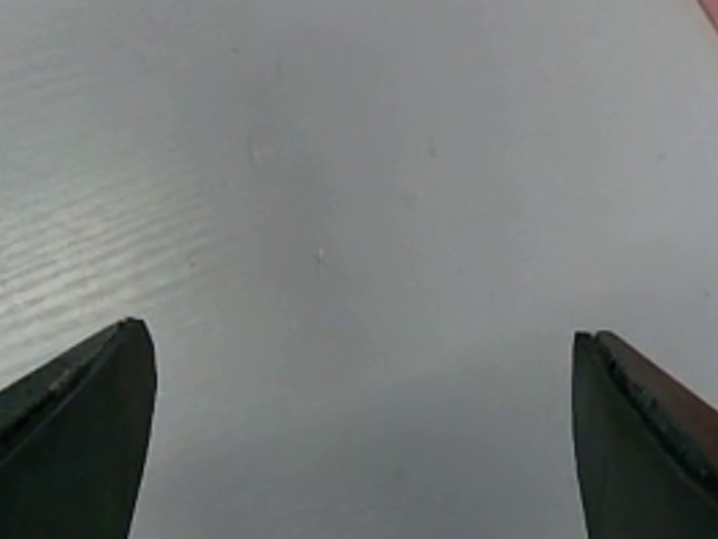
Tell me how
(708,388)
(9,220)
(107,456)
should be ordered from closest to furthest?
(107,456) < (9,220) < (708,388)

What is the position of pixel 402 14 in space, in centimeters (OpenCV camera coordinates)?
(1.4, -8.1, 33.6)

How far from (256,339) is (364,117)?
7.7 centimetres

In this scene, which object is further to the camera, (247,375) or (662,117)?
(662,117)

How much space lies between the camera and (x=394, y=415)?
12.82 inches

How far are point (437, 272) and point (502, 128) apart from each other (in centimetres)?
5.1

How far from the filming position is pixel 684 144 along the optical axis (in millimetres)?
348

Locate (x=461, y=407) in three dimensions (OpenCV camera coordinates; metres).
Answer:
(0.032, 0.042, 0.329)

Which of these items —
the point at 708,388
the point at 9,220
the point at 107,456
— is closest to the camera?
the point at 107,456

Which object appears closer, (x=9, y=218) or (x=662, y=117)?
(x=9, y=218)

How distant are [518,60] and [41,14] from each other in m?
0.149

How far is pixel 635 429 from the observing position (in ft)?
0.366

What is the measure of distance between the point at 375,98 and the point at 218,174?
0.055 metres

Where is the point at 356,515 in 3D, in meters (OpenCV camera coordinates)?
(-0.001, 0.074, 0.321)

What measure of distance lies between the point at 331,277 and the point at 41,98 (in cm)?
10.2

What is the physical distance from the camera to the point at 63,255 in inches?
12.37

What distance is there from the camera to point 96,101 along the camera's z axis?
319mm

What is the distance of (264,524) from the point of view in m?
0.317

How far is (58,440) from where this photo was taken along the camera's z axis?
11.2 centimetres

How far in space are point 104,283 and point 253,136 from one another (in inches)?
2.46

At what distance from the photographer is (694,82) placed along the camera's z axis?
1.150 feet

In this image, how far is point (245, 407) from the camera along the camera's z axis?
319 mm
